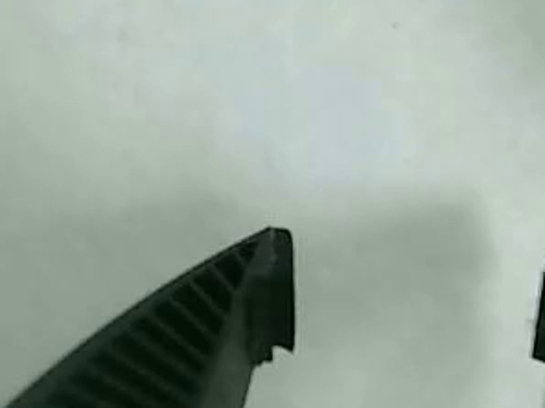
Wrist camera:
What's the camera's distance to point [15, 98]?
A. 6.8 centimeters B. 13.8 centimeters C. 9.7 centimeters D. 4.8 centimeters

B

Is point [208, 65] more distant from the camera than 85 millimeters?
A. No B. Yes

B

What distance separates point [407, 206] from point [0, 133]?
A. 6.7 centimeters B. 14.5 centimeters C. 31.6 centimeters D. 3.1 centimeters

A

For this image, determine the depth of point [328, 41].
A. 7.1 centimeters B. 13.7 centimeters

B

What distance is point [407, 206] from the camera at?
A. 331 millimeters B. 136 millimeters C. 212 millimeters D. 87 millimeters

B

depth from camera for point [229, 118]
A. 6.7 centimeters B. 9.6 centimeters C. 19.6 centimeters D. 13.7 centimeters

D

